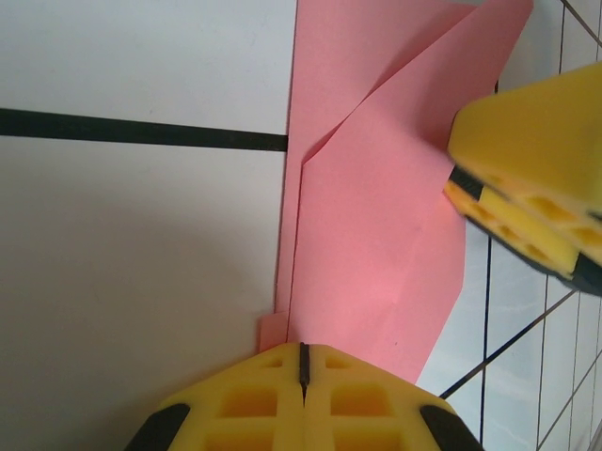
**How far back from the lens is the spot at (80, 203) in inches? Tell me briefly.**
The spot at (80, 203) sits 2.4 inches from the camera.

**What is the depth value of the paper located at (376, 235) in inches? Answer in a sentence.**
The photo places the paper located at (376, 235) at a depth of 4.6 inches.

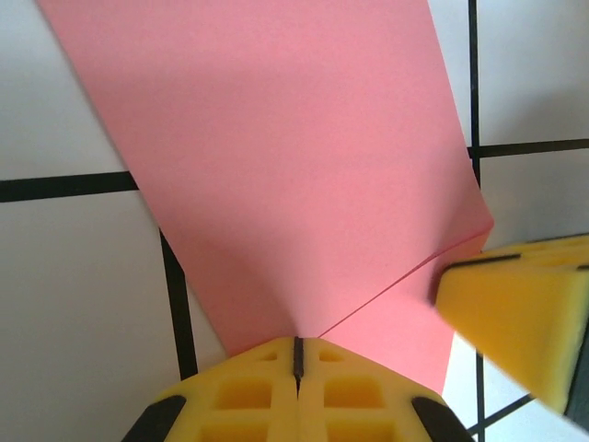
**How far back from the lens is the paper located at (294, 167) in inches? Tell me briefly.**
The paper located at (294, 167) sits 3.6 inches from the camera.

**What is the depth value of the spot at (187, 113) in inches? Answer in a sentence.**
The photo places the spot at (187, 113) at a depth of 3.1 inches.

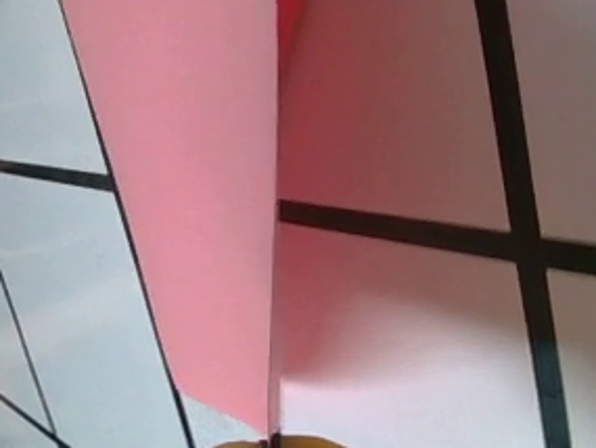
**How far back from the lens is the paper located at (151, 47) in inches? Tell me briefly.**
The paper located at (151, 47) sits 5.4 inches from the camera.

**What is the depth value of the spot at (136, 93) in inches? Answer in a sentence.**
The photo places the spot at (136, 93) at a depth of 5.8 inches.

